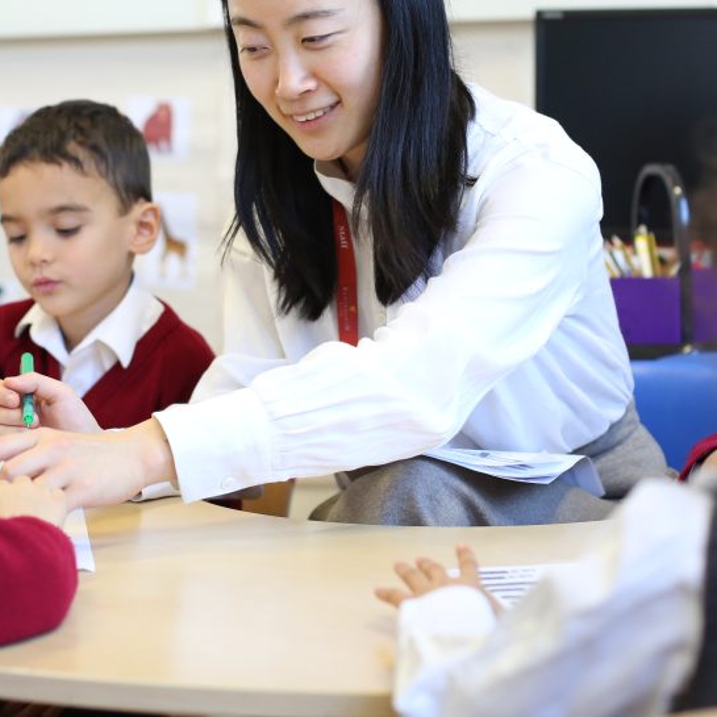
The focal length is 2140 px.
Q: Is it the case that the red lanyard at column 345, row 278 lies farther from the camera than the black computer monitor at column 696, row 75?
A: no
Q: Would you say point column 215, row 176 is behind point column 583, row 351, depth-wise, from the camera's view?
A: yes
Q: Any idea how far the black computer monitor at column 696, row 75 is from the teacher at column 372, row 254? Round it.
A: 0.8 metres or so.
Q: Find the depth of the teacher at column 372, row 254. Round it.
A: Roughly 2.1 metres.
